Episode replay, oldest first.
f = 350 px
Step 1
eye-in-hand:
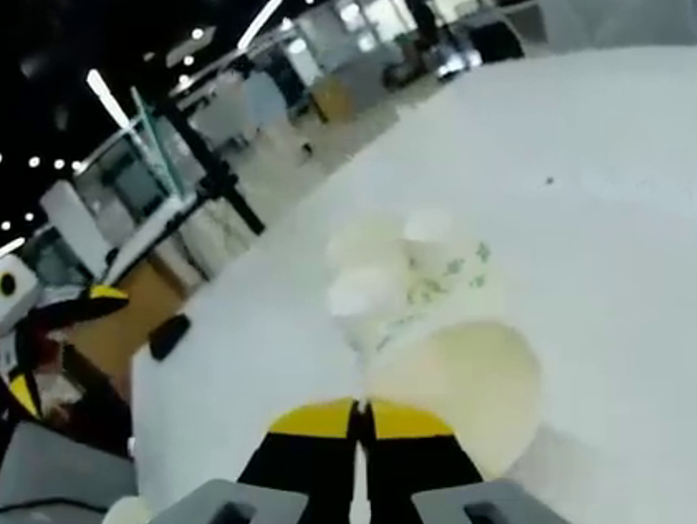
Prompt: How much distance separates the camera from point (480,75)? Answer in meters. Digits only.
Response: 0.845

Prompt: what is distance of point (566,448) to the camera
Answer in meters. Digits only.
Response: 0.155

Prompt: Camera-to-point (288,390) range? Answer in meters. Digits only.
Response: 0.322

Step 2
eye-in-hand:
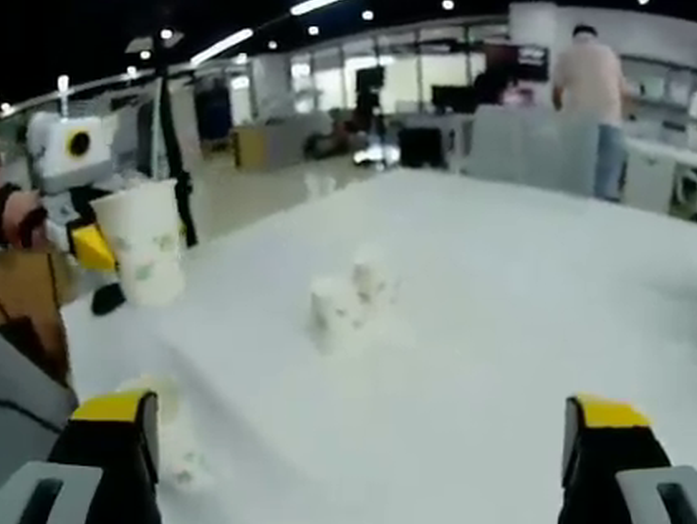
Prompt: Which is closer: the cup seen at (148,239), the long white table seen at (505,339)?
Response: cup

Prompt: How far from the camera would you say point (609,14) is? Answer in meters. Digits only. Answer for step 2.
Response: 2.829

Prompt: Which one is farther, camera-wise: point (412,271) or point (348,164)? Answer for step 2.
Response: point (348,164)

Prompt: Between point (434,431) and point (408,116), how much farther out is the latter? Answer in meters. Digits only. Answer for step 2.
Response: 4.523

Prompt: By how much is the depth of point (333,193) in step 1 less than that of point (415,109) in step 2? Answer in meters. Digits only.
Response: 4.592

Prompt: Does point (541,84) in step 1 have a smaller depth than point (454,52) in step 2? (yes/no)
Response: yes

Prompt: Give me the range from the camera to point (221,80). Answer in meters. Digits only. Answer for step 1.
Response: 4.732

